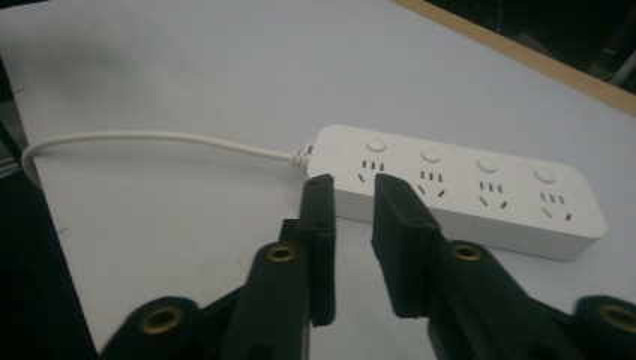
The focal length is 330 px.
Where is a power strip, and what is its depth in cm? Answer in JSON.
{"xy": [510, 203], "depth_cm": 21.6}
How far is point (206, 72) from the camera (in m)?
0.353
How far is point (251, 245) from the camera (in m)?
0.221
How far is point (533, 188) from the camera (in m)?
0.227
